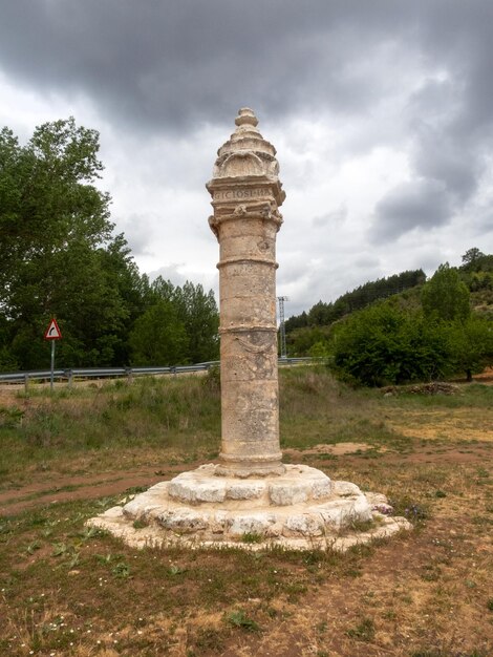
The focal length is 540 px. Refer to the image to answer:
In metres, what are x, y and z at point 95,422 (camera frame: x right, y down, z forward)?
(-4.41, 2.75, 15.69)

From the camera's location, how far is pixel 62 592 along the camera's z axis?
485 cm

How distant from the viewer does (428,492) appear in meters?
8.30

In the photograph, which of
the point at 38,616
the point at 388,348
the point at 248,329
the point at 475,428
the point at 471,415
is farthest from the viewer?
the point at 388,348

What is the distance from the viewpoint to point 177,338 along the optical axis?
31703 mm

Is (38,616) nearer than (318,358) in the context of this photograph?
Yes

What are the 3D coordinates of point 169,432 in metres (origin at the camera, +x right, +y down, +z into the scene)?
(-2.32, 3.14, 16.12)

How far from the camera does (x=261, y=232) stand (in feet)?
25.0

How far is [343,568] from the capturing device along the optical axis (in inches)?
207

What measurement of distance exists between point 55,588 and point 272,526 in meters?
2.33

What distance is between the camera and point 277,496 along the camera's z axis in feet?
21.6

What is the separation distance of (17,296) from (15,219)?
6808 mm

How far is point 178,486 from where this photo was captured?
6.95 meters

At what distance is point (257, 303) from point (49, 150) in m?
17.3

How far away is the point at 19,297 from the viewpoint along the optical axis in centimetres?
2264

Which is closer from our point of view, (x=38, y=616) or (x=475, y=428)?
(x=38, y=616)

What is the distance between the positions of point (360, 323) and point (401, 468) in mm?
21935

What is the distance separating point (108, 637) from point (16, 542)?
120 inches

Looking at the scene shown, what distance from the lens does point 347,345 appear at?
30672 mm

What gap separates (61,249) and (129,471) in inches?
567

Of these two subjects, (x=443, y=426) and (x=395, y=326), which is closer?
(x=443, y=426)

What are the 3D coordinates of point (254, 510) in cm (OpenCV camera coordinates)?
(9, 219, 644)

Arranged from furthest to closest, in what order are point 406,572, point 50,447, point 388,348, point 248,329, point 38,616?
point 388,348, point 50,447, point 248,329, point 406,572, point 38,616
